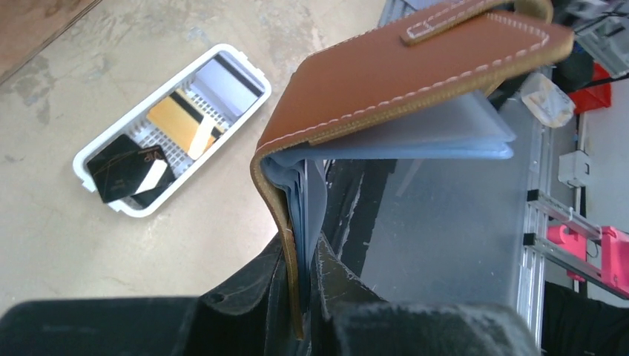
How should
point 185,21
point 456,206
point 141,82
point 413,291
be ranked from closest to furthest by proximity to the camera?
1. point 141,82
2. point 185,21
3. point 413,291
4. point 456,206

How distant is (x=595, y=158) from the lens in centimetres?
230.5

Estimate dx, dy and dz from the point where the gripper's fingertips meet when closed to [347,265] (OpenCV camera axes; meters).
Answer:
(0.054, 0.114, 0.375)

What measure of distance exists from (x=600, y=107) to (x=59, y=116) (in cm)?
319.1

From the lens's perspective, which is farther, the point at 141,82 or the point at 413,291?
the point at 413,291

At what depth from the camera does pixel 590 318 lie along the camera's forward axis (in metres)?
0.880

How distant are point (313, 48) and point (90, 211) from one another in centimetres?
44.4

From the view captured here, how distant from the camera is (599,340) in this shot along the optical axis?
33.17 inches

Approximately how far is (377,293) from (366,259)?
60mm

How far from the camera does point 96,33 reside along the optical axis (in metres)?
0.437

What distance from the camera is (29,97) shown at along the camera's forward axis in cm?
39.0

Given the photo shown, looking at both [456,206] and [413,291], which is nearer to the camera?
[413,291]

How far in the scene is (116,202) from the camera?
372 mm

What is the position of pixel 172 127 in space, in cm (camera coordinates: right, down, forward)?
(-19.7, -7.2, 42.4)

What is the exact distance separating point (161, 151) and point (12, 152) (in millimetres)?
161

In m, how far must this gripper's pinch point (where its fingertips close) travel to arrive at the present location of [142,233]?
0.349

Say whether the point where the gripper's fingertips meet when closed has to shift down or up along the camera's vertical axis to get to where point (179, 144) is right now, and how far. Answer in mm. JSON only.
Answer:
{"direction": "up", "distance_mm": 73}

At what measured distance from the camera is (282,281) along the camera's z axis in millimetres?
89

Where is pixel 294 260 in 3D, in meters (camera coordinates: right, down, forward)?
(-0.008, 0.025, 0.099)

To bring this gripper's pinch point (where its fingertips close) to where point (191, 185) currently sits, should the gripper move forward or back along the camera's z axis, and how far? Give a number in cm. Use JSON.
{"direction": "forward", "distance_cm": 30.3}

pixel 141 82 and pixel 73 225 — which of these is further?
pixel 141 82

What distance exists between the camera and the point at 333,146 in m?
0.086

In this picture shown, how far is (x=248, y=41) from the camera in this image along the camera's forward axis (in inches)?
21.18

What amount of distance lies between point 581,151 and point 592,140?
16.4cm

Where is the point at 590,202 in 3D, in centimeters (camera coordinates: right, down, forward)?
(191.7, 15.6, 222.7)

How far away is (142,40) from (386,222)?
485 millimetres

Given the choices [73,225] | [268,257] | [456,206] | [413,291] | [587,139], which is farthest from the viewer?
[587,139]
